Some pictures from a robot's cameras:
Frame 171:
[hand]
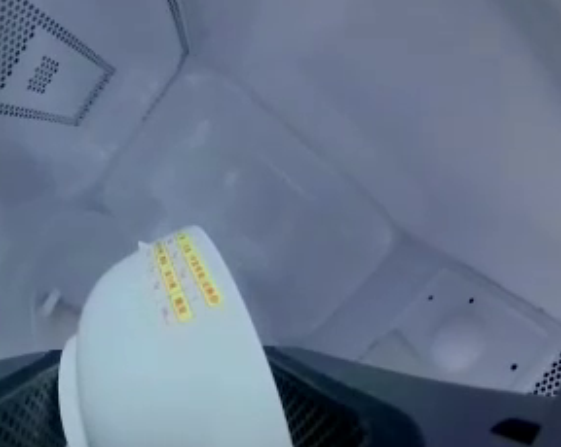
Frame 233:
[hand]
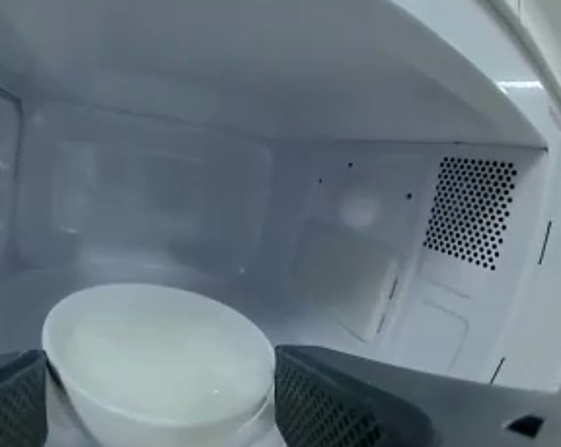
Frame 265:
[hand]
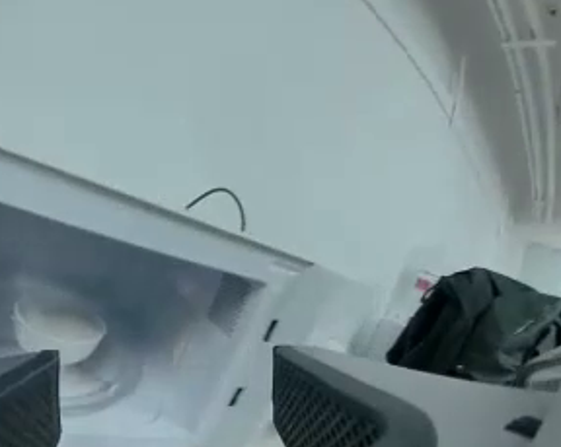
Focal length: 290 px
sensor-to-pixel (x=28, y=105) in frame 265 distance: 444 mm.
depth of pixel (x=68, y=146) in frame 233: 224 mm.
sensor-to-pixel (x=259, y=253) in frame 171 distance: 293 mm.
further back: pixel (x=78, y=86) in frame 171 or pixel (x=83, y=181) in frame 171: Pixel (x=83, y=181) in frame 171.
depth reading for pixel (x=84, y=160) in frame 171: 190 mm.
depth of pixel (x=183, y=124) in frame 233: 277 mm.
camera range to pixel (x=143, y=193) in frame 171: 256 mm.
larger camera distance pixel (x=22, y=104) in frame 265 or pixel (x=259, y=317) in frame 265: Pixel (x=22, y=104) in frame 265.
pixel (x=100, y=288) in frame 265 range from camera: 390 mm.
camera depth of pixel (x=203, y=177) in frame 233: 300 mm.
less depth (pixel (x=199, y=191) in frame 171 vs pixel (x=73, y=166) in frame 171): Pixel (x=73, y=166) in frame 171.
